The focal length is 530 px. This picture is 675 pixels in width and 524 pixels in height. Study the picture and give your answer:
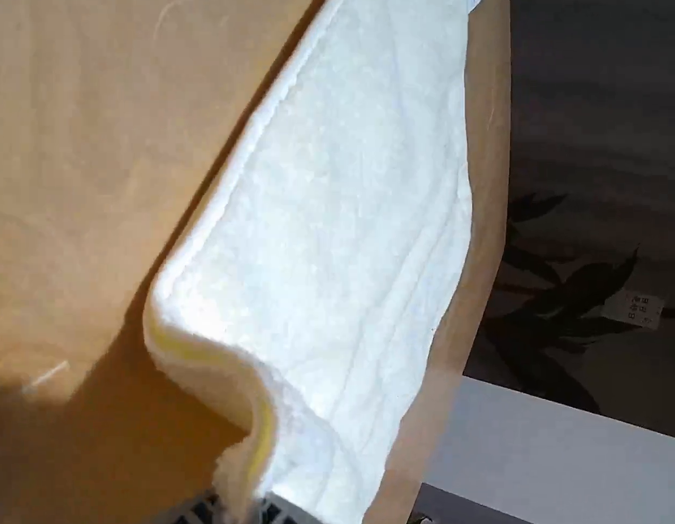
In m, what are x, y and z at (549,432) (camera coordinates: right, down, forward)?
(0.354, 0.273, 0.866)

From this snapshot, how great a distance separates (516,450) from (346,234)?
2.512 ft

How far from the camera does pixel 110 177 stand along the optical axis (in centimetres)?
11.7

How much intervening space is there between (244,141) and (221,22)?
32 millimetres

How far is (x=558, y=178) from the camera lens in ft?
4.510

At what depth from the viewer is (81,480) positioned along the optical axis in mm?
122

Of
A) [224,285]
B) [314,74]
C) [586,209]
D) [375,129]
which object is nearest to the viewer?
[224,285]

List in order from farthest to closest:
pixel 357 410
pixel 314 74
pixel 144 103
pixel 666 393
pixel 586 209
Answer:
pixel 586 209
pixel 666 393
pixel 357 410
pixel 314 74
pixel 144 103

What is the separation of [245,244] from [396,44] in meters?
0.126

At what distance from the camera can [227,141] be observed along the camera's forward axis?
0.155 metres

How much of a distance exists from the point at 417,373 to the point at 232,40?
30.8 centimetres

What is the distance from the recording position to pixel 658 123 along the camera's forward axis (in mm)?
1139

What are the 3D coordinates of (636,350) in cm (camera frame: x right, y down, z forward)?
(72.9, 20.1, 129.0)

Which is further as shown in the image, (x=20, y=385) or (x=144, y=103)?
(x=144, y=103)

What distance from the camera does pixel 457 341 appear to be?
2.075ft

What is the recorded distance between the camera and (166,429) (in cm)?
15.2

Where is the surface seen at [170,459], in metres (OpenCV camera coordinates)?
(-0.052, 0.062, 0.156)

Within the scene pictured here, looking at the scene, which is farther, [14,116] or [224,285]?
[224,285]

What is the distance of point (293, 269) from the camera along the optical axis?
188mm

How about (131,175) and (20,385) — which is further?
(131,175)

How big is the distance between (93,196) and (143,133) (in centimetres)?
2.1

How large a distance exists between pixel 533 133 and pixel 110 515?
52.14 inches

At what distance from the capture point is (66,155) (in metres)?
0.105
